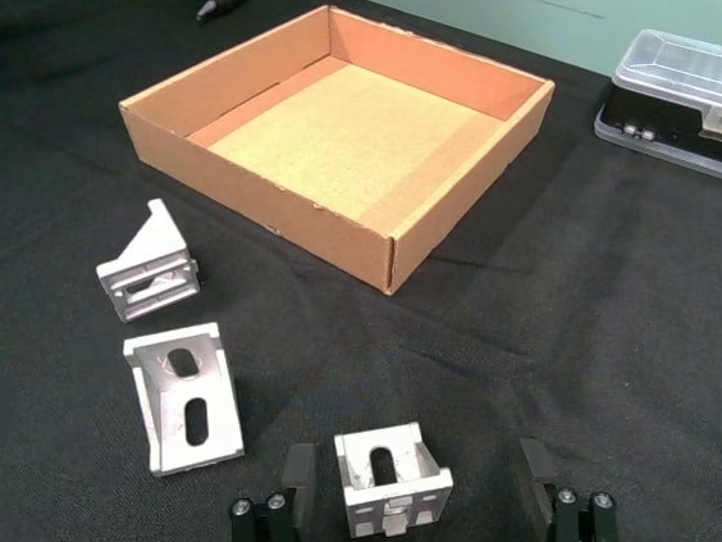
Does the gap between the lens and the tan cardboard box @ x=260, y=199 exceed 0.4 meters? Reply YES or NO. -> NO
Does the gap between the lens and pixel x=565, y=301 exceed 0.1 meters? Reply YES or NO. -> YES
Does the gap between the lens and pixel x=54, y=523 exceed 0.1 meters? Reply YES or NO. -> YES
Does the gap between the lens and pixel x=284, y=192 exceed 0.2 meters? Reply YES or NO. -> YES
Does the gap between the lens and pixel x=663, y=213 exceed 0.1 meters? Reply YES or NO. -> YES
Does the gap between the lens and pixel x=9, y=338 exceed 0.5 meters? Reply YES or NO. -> NO
